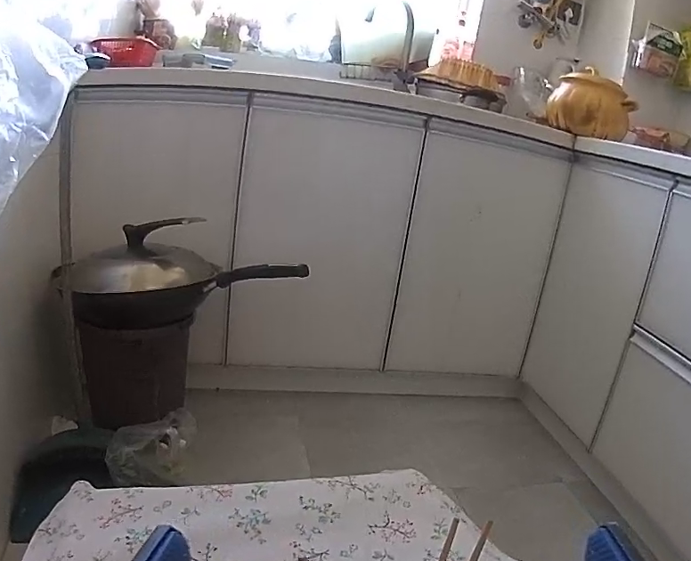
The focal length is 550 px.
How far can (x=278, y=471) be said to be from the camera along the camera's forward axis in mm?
1078

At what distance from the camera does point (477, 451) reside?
124.0 centimetres

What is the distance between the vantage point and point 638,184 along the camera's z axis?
1060mm

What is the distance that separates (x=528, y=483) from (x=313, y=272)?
0.697 m

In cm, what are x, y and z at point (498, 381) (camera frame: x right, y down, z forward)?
(43.1, 27.9, 149.1)

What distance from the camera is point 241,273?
96.7cm

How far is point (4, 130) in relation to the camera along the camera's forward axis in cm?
27.3

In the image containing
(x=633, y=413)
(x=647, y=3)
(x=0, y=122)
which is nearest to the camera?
(x=0, y=122)

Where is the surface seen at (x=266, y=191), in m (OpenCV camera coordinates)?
(-0.176, -0.201, 1.215)

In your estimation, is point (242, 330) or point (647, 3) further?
point (647, 3)

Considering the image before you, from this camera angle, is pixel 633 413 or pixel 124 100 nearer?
pixel 633 413

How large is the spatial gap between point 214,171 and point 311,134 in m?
0.226

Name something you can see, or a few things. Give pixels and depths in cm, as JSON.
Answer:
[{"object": "floral-print cloth-covered table", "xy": [249, 518], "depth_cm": 55.0}]

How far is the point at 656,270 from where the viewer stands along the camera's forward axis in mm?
985

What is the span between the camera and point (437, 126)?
123.7cm

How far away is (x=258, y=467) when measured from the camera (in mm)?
1085

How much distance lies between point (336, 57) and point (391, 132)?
558 millimetres

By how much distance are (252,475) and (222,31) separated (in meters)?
1.336
